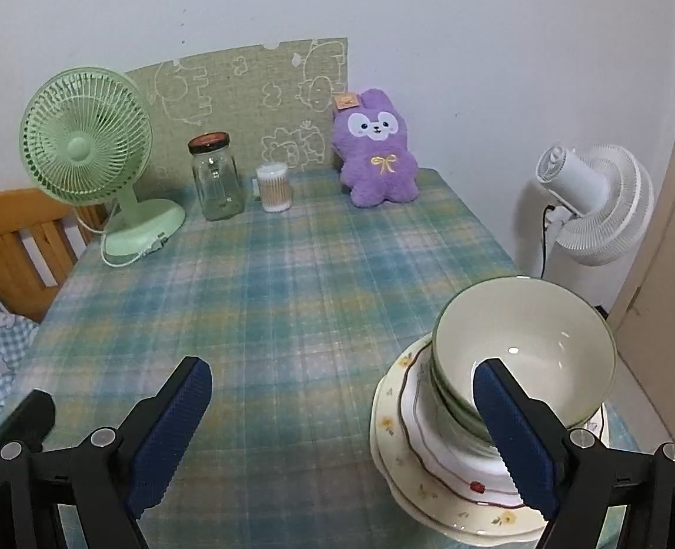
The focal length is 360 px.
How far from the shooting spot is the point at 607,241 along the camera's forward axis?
0.576 m

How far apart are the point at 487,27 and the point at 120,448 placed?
0.809 m

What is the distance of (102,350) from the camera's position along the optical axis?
0.377 meters

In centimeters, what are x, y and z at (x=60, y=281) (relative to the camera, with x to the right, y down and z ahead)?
(-72.3, 2.5, 74.3)

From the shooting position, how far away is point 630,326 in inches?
40.93

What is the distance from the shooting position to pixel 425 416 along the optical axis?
10.19 inches

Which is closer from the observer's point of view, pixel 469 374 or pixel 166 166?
pixel 469 374

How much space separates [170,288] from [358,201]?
0.332m

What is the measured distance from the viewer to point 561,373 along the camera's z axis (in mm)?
215

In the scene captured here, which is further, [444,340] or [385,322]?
[385,322]

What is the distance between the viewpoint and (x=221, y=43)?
1.739 feet

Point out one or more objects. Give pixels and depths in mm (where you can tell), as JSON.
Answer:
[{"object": "plaid tablecloth", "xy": [286, 308], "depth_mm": 429}, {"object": "green desk fan", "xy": [92, 155], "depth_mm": 390}, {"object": "white floor fan", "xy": [591, 208], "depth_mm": 618}, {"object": "cotton swab cup", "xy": [275, 188], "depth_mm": 583}, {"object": "glass jar", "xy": [215, 178]}, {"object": "purple plush", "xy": [380, 155], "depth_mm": 578}]

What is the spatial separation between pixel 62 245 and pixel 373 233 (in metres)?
0.725

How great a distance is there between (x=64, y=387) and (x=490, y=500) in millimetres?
449

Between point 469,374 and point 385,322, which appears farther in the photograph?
point 385,322

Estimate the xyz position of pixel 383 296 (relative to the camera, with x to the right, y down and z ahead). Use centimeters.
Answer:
(5.5, 2.6, 43.6)

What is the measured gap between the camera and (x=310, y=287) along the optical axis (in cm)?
45.6

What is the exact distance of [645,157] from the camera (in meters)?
0.789
